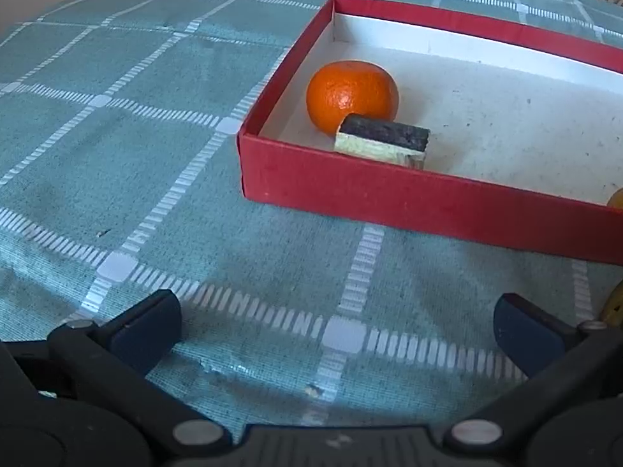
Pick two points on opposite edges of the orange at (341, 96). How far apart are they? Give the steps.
Actual size ≈ 4.2 cm
Endpoints: (306, 106), (394, 82)
Size in the image = √((394 − 306)² + (106 − 82)²) = 91 px
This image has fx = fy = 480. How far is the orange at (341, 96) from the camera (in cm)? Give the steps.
Depth = focal length × actual size ÷ size in the image = 480 × 4.2 ÷ 91 = 22.2 cm
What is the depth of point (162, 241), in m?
0.178
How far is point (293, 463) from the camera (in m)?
0.055
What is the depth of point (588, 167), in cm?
23.4
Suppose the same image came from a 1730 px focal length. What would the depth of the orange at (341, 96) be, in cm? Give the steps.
Depth = focal length × actual size ÷ size in the image = 1730 × 4.2 ÷ 91 = 79.8 cm
